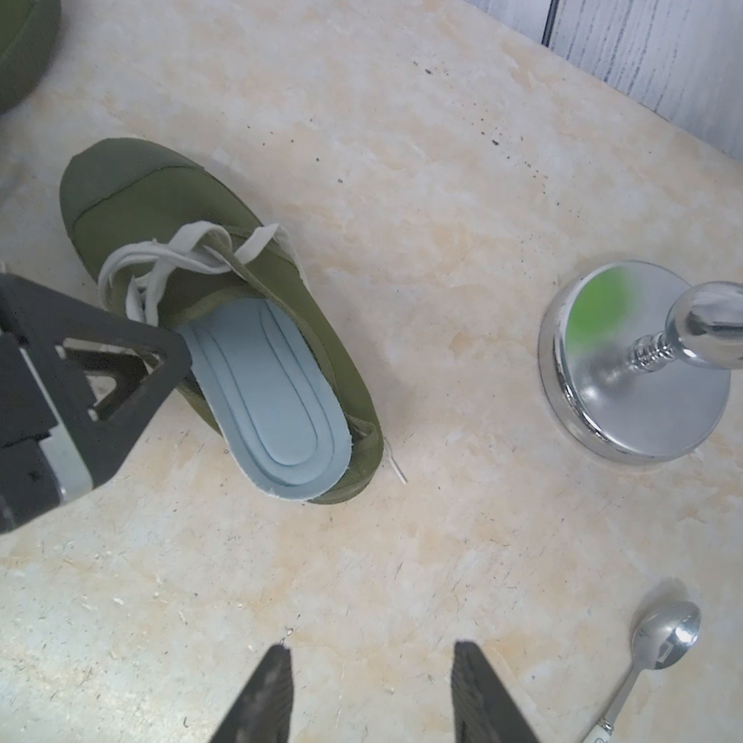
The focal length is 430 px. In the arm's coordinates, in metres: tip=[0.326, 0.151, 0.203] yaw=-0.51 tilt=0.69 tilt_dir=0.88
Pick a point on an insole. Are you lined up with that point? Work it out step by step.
Insole: pixel (277, 411)
Going straight down, the gripper lands at: (334, 550)
Error right in the image ≈ -0.035 m
Error up in the image ≈ 0.071 m
Image right, in the arm's axes = (cos(yaw), sin(yaw)) = (cos(-0.51), sin(-0.51)) = (0.873, -0.488)
Image up, in the arm's axes = (-sin(yaw), cos(yaw)) = (0.488, 0.873)
Move = error right × image right + error up × image up = -0.035 × (0.873, -0.488) + 0.071 × (0.488, 0.873) = (0.004, 0.079) m
Target = tip + move = (0.326, 0.151) + (0.004, 0.079) = (0.330, 0.230) m
Distance to move = √(0.004² + 0.079²) = 0.079 m
Lined up (within 0.02 m)? 0.079 ≥ 0.02, so no
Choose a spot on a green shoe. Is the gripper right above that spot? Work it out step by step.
Green shoe: pixel (133, 190)
Going straight down, the gripper lands at: (334, 550)
Error right in the image ≈ -0.123 m
Error up in the image ≈ 0.188 m
Image right, in the arm's axes = (cos(yaw), sin(yaw)) = (cos(-0.51), sin(-0.51)) = (0.873, -0.488)
Image up, in the arm's axes = (-sin(yaw), cos(yaw)) = (0.488, 0.873)
Move = error right × image right + error up × image up = -0.123 × (0.873, -0.488) + 0.188 × (0.488, 0.873) = (-0.016, 0.224) m
Target = tip + move = (0.326, 0.151) + (-0.016, 0.224) = (0.310, 0.375) m
Distance to move = √((-0.016)² + 0.224²) = 0.225 m
Lined up (within 0.02 m)? 0.225 ≥ 0.02, so no
